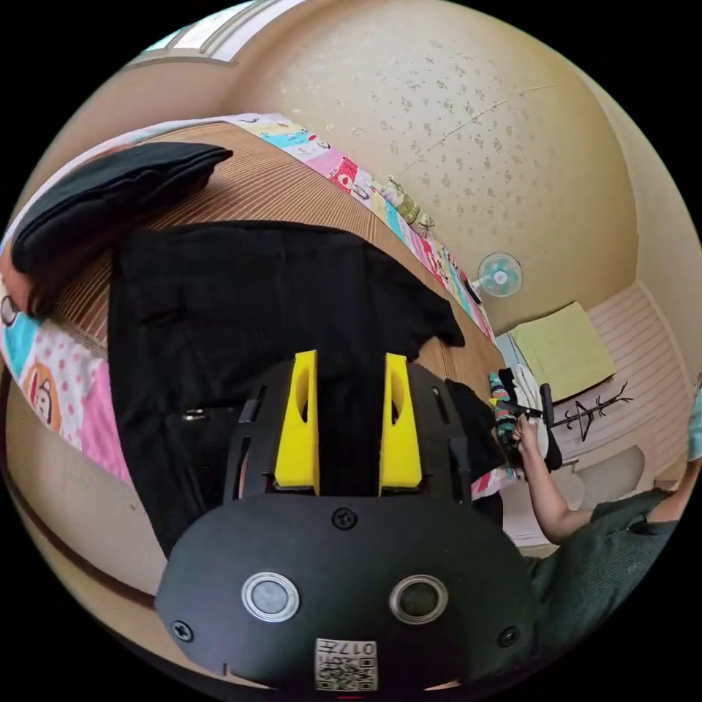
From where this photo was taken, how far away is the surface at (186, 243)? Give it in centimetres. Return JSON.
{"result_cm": 22.8}
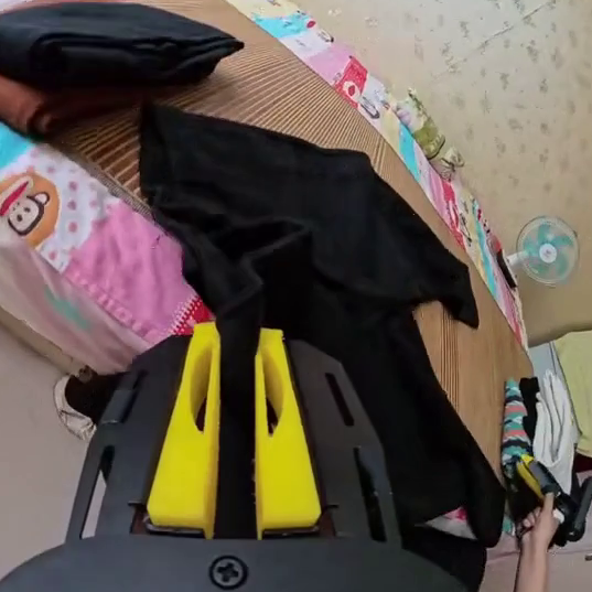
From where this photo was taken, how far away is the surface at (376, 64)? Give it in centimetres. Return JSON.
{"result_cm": 163.4}
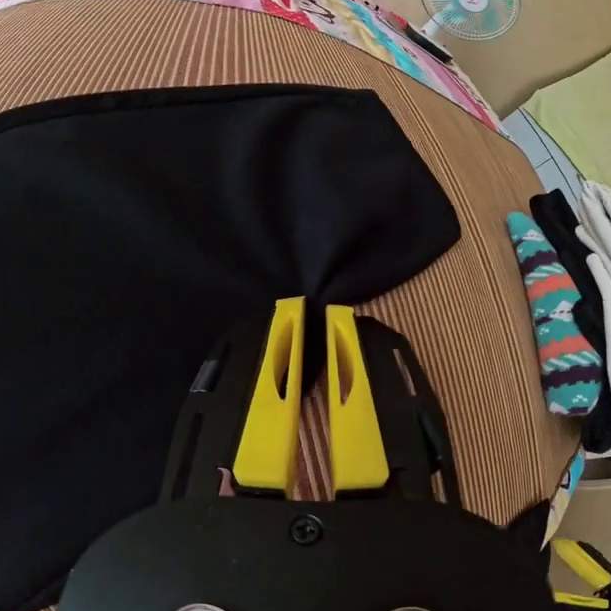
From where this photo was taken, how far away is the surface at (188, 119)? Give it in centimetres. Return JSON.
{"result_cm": 23.5}
